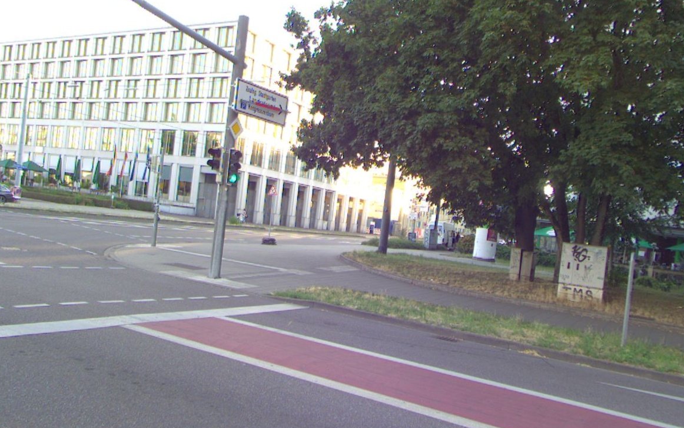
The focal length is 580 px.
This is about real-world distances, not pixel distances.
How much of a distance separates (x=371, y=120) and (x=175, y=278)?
6.76 m

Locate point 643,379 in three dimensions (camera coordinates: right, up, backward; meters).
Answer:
(4.51, -2.40, -8.84)

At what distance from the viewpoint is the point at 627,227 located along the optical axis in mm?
34199

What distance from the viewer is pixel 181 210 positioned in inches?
2673

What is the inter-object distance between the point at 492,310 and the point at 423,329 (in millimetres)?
4057

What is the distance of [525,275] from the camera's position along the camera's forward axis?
19.5 m

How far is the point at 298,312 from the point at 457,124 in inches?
232

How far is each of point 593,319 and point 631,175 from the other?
3964 mm

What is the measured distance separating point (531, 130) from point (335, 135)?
6394 millimetres

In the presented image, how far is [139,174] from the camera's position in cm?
7519

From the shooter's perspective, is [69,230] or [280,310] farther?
[69,230]

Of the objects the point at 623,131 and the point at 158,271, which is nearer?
the point at 623,131

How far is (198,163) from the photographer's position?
230 feet

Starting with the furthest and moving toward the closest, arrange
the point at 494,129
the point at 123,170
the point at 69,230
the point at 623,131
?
the point at 123,170
the point at 69,230
the point at 494,129
the point at 623,131

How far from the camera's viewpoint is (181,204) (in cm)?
7101

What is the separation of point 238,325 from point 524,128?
367 inches

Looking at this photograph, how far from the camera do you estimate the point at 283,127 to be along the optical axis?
15.6 metres

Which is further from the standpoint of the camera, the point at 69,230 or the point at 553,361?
the point at 69,230

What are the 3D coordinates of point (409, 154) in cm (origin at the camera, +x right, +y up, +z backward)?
(171, 146, -1492)

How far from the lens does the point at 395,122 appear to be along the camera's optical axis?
14.9m

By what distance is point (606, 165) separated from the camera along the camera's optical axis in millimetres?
12790

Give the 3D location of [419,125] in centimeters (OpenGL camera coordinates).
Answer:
(187, 205, -1430)

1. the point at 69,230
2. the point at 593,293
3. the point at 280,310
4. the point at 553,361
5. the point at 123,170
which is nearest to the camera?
the point at 553,361
